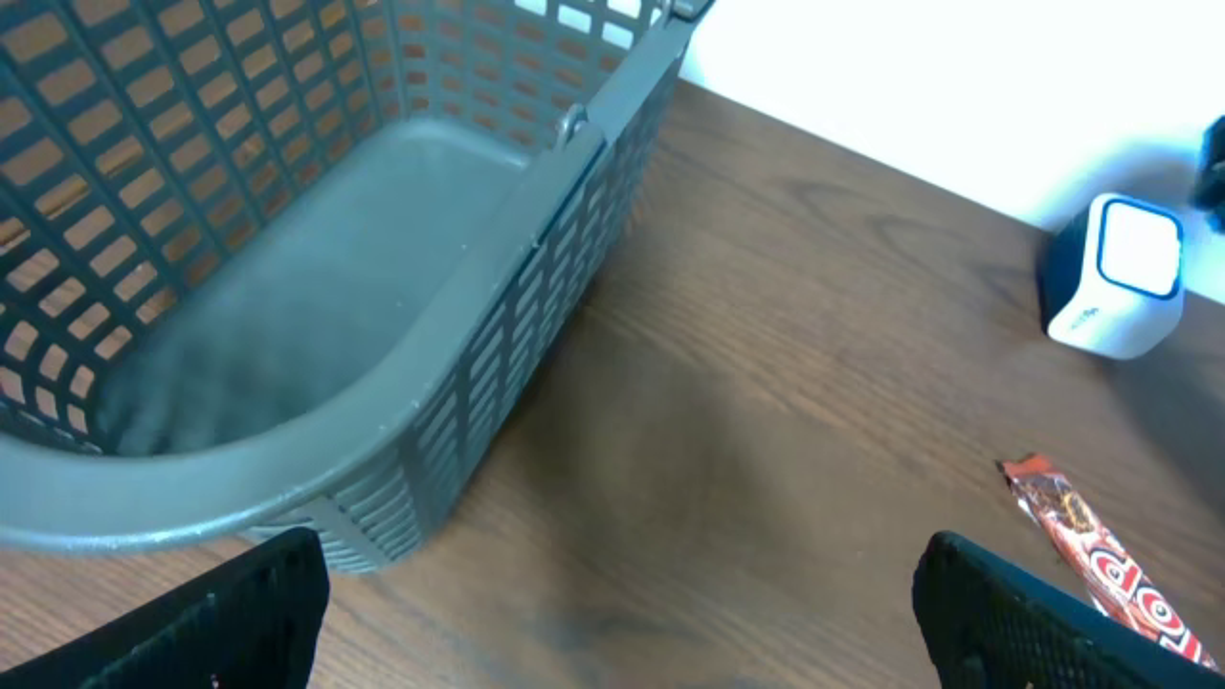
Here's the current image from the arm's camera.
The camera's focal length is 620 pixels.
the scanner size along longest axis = 14 cm
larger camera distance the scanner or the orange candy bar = the scanner
